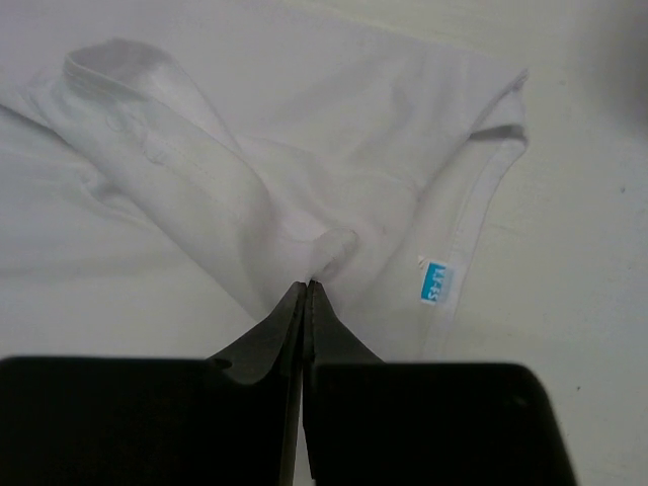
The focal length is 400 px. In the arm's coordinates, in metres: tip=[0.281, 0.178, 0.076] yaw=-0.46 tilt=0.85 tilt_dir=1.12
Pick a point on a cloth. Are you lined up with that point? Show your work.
Cloth: pixel (298, 159)
Where the gripper would land if lowered straight down: (313, 276)
Gap right in the picture ≈ -0.009 m
Gap up in the picture ≈ 0.063 m
Picture right, in the arm's axes = (cos(yaw), sin(yaw)) = (cos(-0.46), sin(-0.46)) = (0.896, -0.444)
Picture up, in the arm's axes = (-sin(yaw), cos(yaw)) = (0.444, 0.896)
Move = gap right · picture right + gap up · picture up = -0.009 · (0.896, -0.444) + 0.063 · (0.444, 0.896) = (0.020, 0.060) m
Goal = tip + move = (0.281, 0.178) + (0.020, 0.060) = (0.301, 0.238) m
Length of the move = √(0.020² + 0.060²) = 0.063 m
Lined up (within 0.02 m)? 0.063 ≥ 0.02, so no
